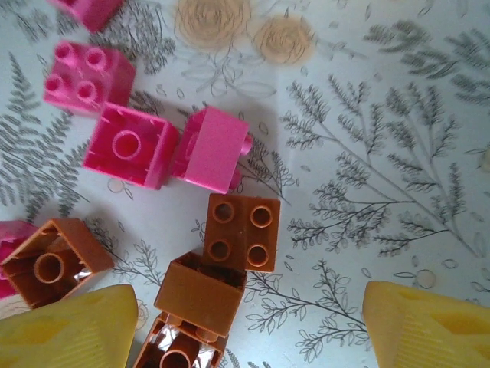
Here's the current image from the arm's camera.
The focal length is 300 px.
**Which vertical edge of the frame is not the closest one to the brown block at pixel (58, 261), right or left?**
right

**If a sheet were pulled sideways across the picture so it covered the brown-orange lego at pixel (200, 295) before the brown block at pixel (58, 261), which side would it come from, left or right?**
right

